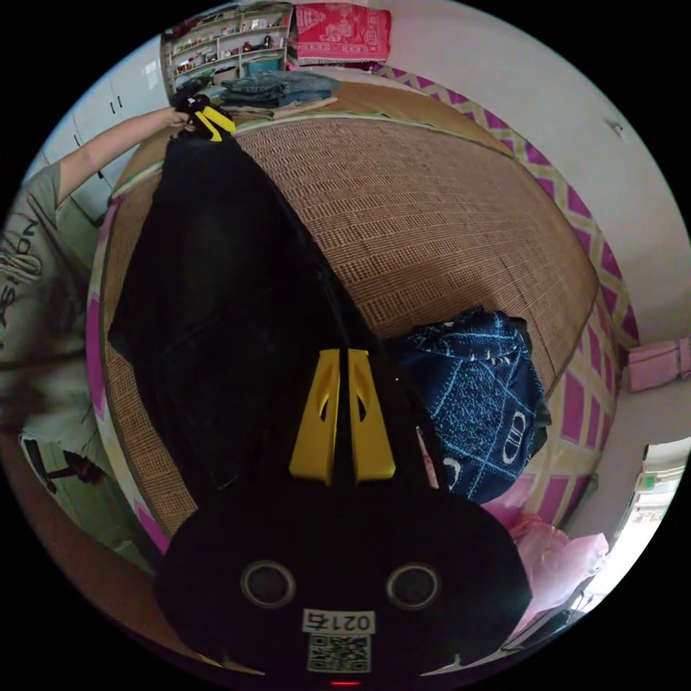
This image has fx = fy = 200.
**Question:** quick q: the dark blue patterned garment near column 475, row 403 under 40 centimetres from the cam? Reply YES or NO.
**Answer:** YES

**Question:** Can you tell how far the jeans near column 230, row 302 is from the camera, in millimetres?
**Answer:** 254 millimetres

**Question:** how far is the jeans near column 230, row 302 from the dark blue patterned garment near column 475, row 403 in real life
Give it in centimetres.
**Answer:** 36.5 centimetres

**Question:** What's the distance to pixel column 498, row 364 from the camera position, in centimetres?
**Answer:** 27.4 centimetres

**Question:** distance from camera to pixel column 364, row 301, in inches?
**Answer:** 11.9 inches

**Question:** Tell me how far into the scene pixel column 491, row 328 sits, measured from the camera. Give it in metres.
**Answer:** 0.274 metres

